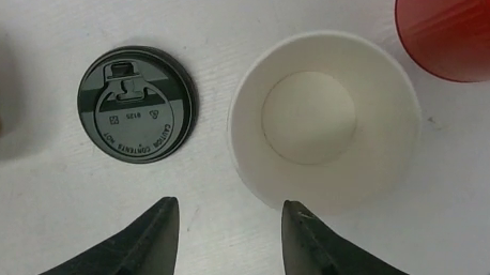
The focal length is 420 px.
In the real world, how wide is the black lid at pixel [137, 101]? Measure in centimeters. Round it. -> 9 centimeters
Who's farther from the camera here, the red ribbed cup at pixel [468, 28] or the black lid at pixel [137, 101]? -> The black lid
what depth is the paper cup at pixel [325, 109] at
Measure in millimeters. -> 282 millimeters
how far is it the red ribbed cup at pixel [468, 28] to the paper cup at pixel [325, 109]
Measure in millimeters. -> 100 millimeters
